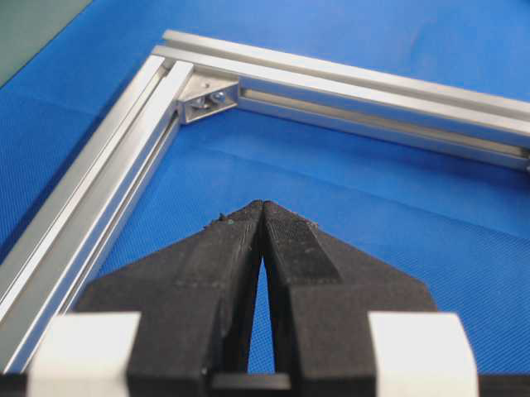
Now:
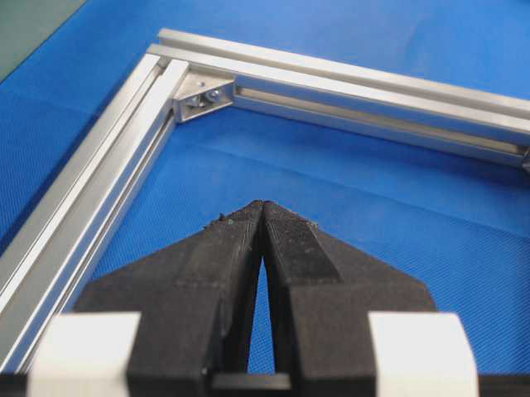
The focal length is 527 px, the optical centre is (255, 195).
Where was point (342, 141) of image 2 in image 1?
[344, 143]
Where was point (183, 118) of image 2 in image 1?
[187, 120]
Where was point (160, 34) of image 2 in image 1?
[164, 35]
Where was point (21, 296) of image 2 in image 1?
[27, 295]
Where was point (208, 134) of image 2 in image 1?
[212, 135]
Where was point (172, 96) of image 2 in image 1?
[177, 97]
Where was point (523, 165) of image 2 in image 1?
[527, 168]
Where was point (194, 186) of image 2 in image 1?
[198, 187]
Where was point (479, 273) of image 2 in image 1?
[480, 274]
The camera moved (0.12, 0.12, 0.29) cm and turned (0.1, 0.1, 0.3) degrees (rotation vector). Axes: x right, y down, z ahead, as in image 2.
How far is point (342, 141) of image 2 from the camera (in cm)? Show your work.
Same point in image 1: (344, 143)
Lens distortion: small
Corrected for the turn = (344, 143) rotated by (-0.1, -0.1, -0.3) degrees = (343, 143)
Shift in y = 143 - 141 = 2 px, too small to triangulate
Depth ≈ 31.7 cm
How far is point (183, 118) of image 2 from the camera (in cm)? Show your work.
Same point in image 1: (187, 120)
Lens distortion: small
Corrected for the turn = (187, 120) rotated by (-0.1, -0.1, -0.3) degrees = (186, 121)
Shift in x = 186 - 183 = 3 px, too small to triangulate
Depth ≈ 31.7 cm
